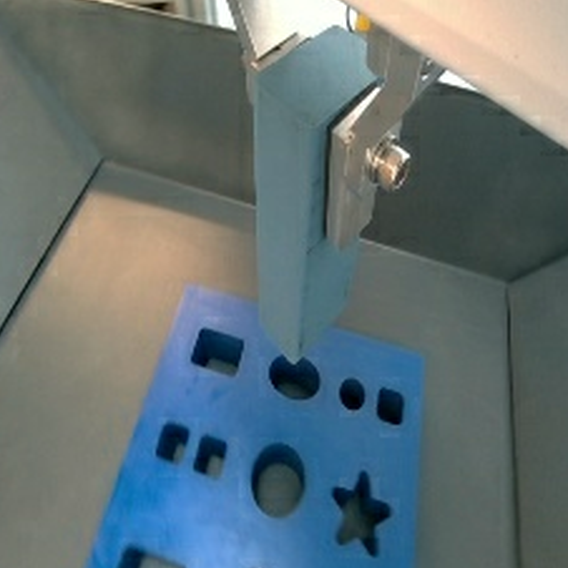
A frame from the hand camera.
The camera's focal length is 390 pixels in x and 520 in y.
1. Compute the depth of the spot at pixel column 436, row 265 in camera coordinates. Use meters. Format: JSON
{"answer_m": 0.454}
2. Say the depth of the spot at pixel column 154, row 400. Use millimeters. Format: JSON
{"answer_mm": 332}
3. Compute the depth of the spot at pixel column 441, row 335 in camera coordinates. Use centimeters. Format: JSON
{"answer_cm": 41.5}
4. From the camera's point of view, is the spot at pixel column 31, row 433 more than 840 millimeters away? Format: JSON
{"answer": false}
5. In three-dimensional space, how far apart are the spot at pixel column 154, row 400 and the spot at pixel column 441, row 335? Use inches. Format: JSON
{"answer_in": 11.4}
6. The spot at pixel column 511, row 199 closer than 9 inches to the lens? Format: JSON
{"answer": false}
